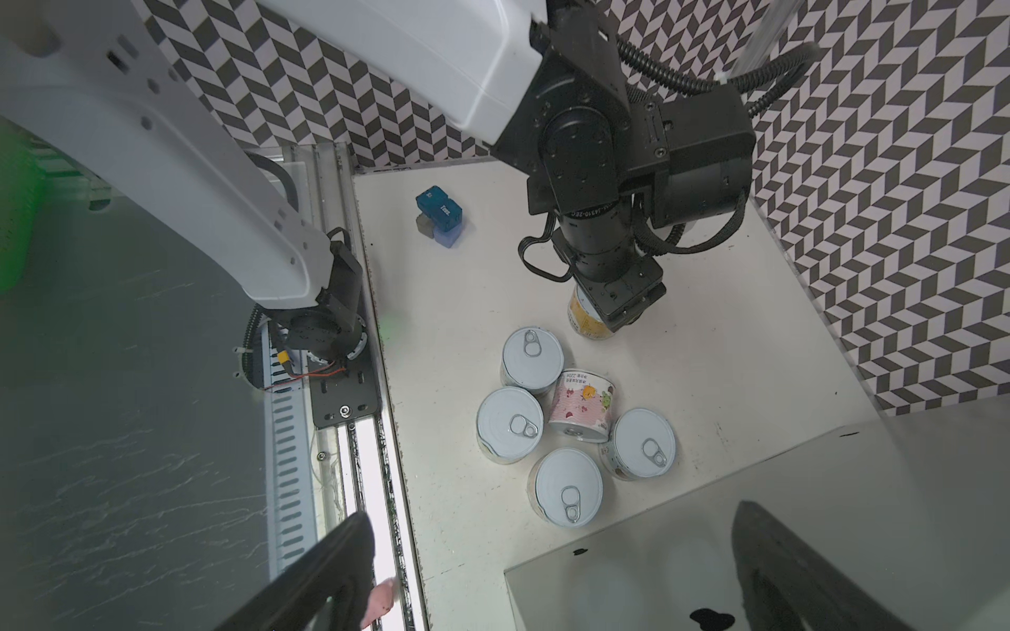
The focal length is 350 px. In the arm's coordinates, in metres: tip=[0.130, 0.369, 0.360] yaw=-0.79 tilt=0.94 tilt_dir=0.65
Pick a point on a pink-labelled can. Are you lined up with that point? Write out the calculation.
Pink-labelled can: pixel (580, 417)
Where the gripper would land if it went straight down: (473, 519)
Error right in the image ≈ 0.109 m
Error up in the image ≈ 0.096 m
Image right, in the arm's axes = (cos(yaw), sin(yaw)) = (cos(-0.79), sin(-0.79)) = (0.704, -0.710)
Image up, in the arm's axes = (-sin(yaw), cos(yaw)) = (0.710, 0.704)
Move = error right × image right + error up × image up = 0.109 × (0.704, -0.710) + 0.096 × (0.710, 0.704) = (0.145, -0.010) m
New position = tip + move = (0.130, 0.369) + (0.145, -0.010) = (0.275, 0.359) m
Length of the move = √(0.145² + (-0.010)²) = 0.145 m
Lined up (within 0.02 m)? 0.145 ≥ 0.02, so no
